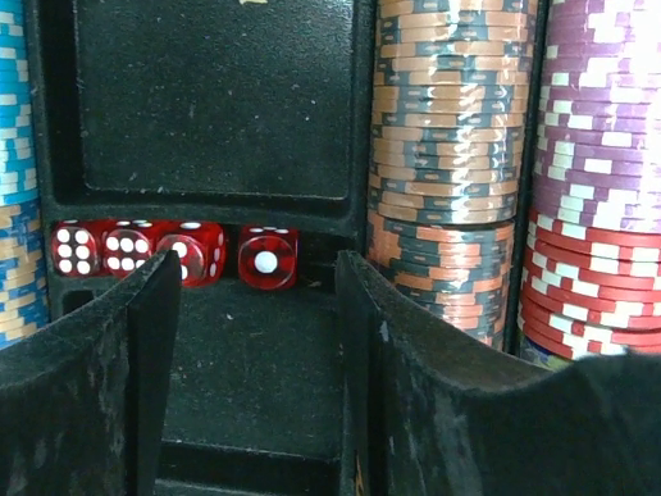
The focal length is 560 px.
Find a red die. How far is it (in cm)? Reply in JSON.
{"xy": [267, 245], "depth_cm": 16.8}
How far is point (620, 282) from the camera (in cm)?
13.3
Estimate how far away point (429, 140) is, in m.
0.135
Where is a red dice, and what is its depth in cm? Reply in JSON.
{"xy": [131, 240], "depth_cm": 17.3}
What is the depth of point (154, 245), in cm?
17.3
